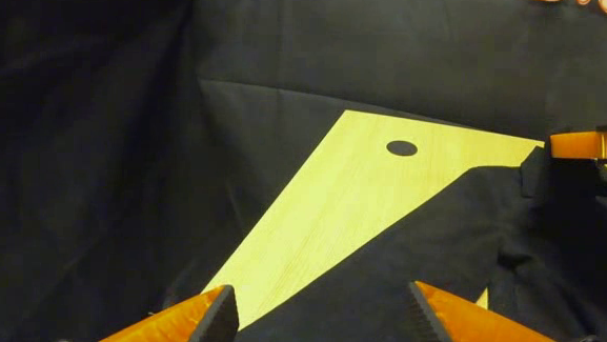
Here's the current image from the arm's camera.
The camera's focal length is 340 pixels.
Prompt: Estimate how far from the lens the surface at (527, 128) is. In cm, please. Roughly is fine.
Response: 60

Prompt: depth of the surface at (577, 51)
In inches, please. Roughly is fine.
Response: 18

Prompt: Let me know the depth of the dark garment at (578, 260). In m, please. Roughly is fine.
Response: 0.24

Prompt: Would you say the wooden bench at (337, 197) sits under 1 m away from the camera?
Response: Yes.

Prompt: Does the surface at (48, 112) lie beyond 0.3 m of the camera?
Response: Yes.

